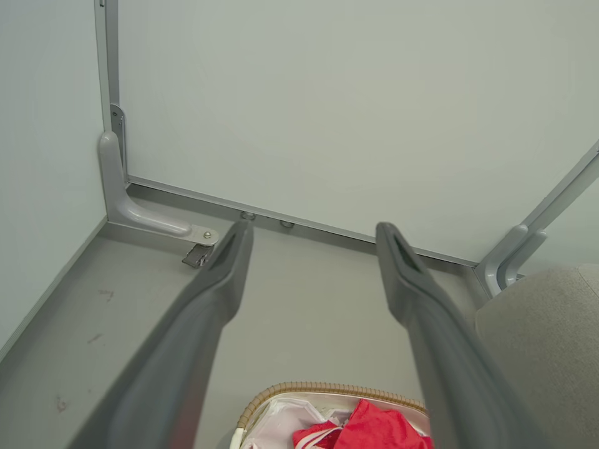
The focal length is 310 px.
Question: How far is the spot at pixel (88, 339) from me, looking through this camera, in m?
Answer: 0.49

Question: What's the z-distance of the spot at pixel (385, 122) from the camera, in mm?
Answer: 584

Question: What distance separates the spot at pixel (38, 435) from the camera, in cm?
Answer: 39

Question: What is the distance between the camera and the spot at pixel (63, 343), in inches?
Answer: 19

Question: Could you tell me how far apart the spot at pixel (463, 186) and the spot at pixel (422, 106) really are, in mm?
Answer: 230

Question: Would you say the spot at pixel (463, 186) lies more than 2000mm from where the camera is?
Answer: no

